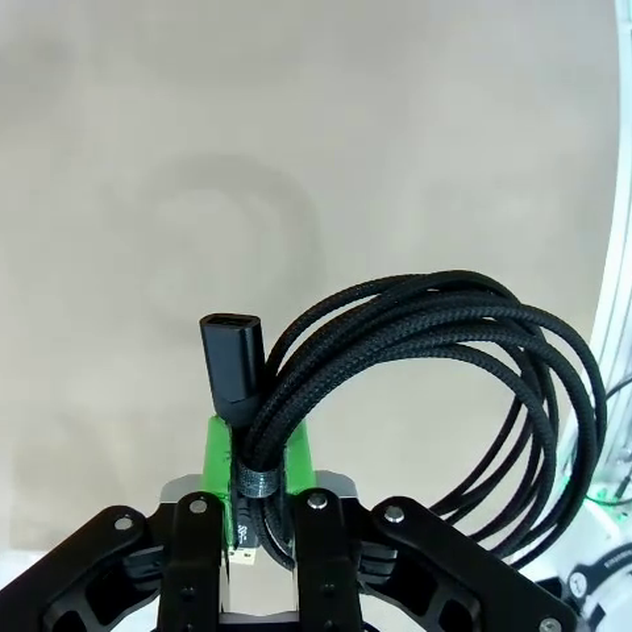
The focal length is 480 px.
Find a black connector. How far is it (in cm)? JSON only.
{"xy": [231, 354], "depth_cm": 12.7}
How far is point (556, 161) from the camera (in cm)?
27.0
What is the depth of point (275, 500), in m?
0.143
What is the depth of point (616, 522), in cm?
49.9
